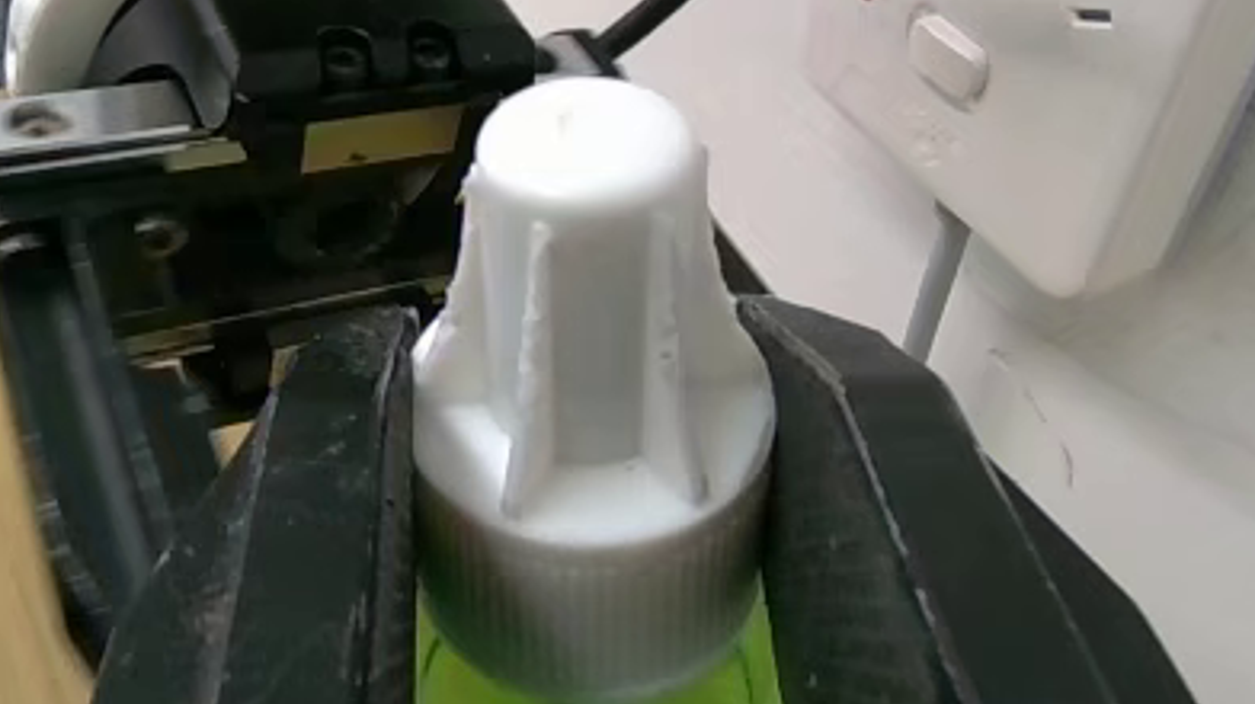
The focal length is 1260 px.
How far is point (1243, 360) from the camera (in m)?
0.23
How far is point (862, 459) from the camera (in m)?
0.07
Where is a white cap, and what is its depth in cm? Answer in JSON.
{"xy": [593, 411], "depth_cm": 7.9}
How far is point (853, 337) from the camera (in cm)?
8.6
